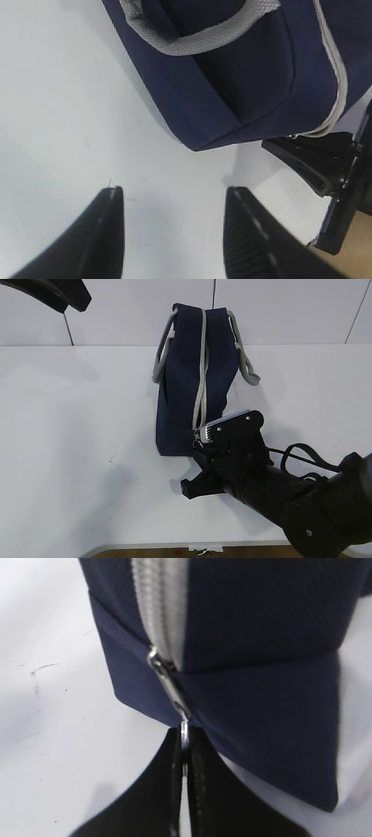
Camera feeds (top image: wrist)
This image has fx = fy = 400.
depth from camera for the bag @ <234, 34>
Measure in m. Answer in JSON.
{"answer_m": 0.200}
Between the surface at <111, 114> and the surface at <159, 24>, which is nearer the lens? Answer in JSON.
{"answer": "surface at <159, 24>"}
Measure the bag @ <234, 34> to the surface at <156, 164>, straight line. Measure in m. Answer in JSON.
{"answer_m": 0.193}
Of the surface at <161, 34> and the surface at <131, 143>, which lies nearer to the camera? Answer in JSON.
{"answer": "surface at <161, 34>"}
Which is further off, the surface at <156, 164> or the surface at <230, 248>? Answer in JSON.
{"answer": "surface at <156, 164>"}
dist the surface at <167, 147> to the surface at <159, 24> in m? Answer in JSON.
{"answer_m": 0.156}
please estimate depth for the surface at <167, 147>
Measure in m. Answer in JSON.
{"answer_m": 0.373}
